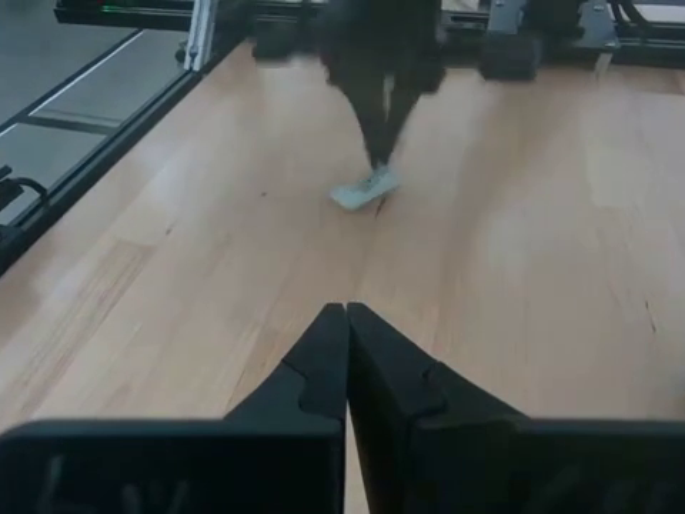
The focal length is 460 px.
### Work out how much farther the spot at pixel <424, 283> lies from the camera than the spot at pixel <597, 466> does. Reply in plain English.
Along the viewing axis, the spot at pixel <424, 283> lies beyond the spot at pixel <597, 466> by 25.4 cm.

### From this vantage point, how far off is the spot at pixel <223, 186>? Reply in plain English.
Along the camera's viewing axis, the spot at pixel <223, 186> is 36.1 cm out.

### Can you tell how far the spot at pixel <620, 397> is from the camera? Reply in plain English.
Looking through the camera, the spot at pixel <620, 397> is about 24.0 cm away.

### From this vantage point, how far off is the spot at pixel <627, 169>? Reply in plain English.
The spot at pixel <627, 169> is at a depth of 37.5 cm.

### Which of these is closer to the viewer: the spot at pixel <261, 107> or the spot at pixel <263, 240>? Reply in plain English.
Checking the spot at pixel <261, 107> against the spot at pixel <263, 240>, the one with less depth is the spot at pixel <263, 240>.

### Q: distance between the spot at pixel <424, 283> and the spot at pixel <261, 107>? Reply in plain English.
The spot at pixel <424, 283> and the spot at pixel <261, 107> are 26.2 cm apart.

